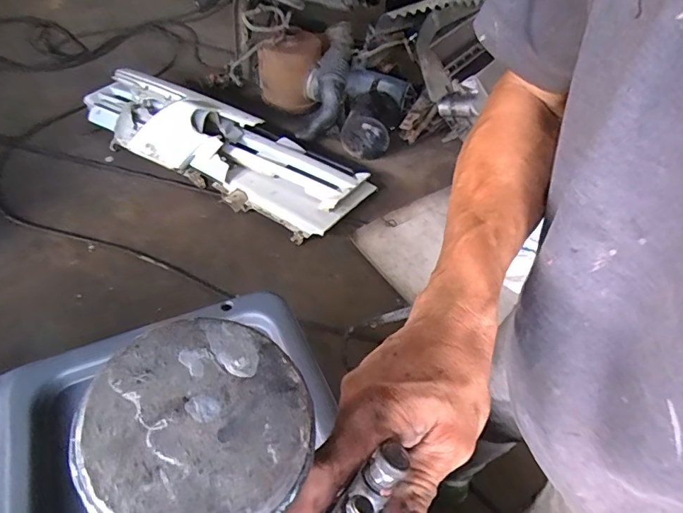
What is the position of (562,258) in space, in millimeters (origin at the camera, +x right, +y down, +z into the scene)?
(131, 1, 294)

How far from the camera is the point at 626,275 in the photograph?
0.896 ft

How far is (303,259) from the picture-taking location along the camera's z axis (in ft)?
5.161

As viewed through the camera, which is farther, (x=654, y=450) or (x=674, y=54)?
(x=654, y=450)

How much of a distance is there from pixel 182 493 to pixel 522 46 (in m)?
0.331

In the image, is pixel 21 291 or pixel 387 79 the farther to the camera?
pixel 387 79

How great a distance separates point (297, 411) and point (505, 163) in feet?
0.814

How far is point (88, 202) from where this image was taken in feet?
5.339

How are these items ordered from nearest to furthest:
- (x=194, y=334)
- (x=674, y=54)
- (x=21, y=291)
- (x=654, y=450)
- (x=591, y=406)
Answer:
(x=194, y=334) < (x=674, y=54) < (x=654, y=450) < (x=591, y=406) < (x=21, y=291)

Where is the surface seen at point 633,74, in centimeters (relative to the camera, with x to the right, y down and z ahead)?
(12.6, -7.9, 21.6)

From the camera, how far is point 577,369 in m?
0.331

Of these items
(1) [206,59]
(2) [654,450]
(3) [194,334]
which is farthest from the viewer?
(1) [206,59]

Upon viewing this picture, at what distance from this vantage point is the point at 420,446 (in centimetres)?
24.4

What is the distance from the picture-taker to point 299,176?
169.4 cm

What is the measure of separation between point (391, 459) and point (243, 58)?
191.4 centimetres

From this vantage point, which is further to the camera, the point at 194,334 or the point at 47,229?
the point at 47,229

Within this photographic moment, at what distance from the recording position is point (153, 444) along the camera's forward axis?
0.473 feet

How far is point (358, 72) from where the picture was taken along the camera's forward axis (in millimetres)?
1911

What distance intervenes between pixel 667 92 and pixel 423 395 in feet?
0.568

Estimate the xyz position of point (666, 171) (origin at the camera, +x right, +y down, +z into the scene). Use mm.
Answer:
(151, -40, 235)

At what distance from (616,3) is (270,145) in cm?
161.1

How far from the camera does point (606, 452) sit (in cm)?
34.9

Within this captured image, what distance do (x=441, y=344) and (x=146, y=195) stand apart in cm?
161.2
